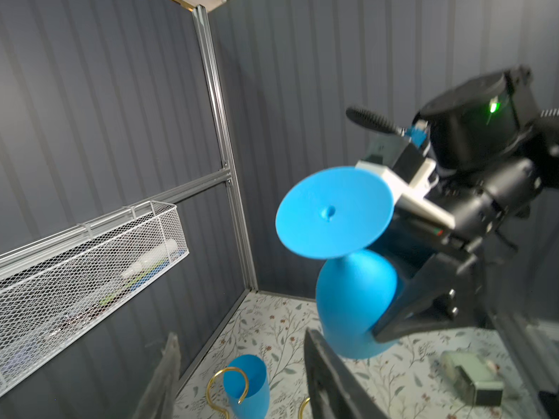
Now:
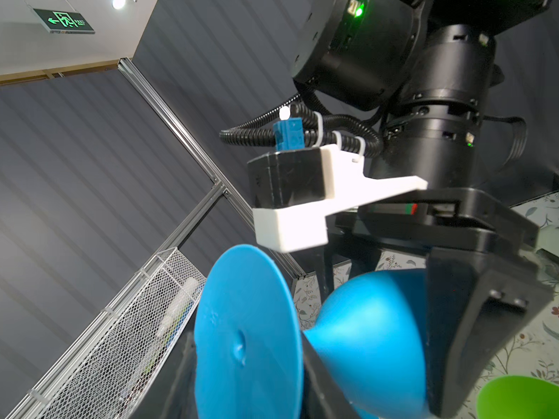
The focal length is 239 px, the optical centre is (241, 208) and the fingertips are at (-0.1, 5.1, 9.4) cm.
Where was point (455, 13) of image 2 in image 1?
[535, 155]
